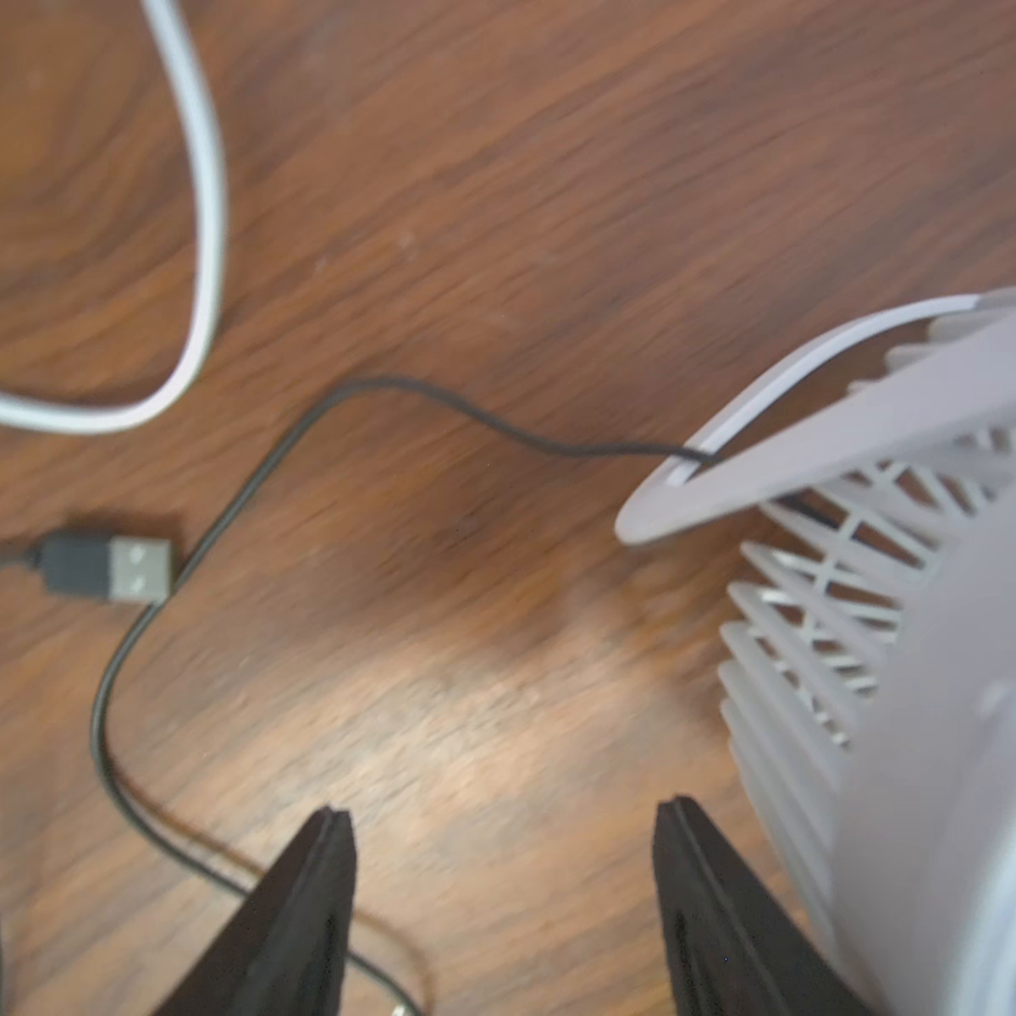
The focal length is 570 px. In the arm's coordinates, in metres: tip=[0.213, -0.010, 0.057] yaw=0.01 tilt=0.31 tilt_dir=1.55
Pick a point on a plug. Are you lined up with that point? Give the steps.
Plug: at (101, 565)
Where the gripper would land: (478, 695)
Error right in the image ≈ -0.087 m
Error up in the image ≈ 0.034 m
Image right, in the arm's axes = (cos(yaw), sin(yaw)) = (cos(0.01), sin(0.01)) = (1.000, 0.010)
Image up, in the arm's axes = (-sin(yaw), cos(yaw)) = (-0.010, 1.000)
Move = error right · image right + error up · image up = -0.087 · (1.000, 0.010) + 0.034 · (-0.010, 1.000) = (-0.087, 0.033) m
Target = tip + move = (0.213, -0.010) + (-0.087, 0.033) = (0.126, 0.023) m
Length of the move = √((-0.087)² + 0.033²) = 0.093 m
Lined up (within 0.02 m)? 0.093 ≥ 0.02, so no
